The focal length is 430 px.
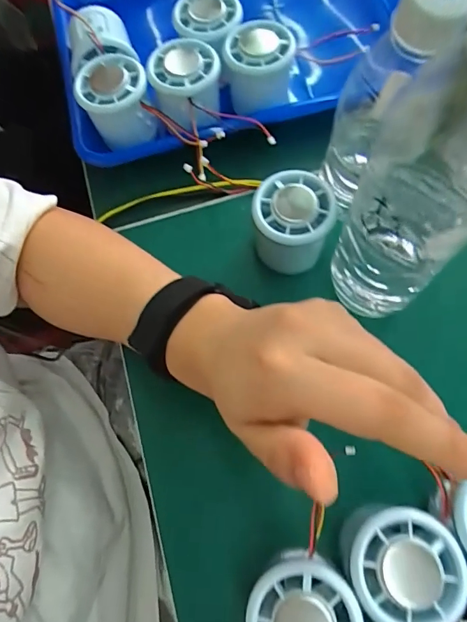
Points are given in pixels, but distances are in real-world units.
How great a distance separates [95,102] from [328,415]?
30.7 cm

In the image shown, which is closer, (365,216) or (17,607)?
(365,216)

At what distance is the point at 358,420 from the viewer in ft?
0.498

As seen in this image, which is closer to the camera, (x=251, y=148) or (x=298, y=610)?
(x=298, y=610)

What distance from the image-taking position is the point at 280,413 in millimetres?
161

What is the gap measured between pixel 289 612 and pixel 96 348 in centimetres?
36.1

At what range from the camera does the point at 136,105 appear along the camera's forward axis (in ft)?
1.126

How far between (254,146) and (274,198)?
2.95 inches

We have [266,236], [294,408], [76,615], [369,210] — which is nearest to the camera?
[294,408]

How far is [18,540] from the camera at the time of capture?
0.915 feet

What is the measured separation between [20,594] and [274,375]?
235mm

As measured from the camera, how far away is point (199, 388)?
0.230 metres

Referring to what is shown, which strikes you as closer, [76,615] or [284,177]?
[284,177]

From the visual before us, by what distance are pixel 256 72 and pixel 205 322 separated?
0.713 ft

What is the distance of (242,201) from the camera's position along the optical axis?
362 millimetres

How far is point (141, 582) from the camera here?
382mm

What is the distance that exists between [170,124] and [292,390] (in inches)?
10.66

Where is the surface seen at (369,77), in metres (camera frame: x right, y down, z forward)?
(0.075, -0.129, 0.235)

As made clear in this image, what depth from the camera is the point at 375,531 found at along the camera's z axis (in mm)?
224

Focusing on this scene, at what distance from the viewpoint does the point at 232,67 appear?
34.6 cm

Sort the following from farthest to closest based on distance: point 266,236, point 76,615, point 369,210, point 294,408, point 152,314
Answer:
point 76,615 → point 266,236 → point 152,314 → point 369,210 → point 294,408

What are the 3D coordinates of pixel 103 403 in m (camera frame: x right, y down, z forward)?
(-0.132, 0.094, 0.434)

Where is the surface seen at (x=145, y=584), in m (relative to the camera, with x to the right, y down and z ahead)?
(-0.079, 0.245, 0.382)
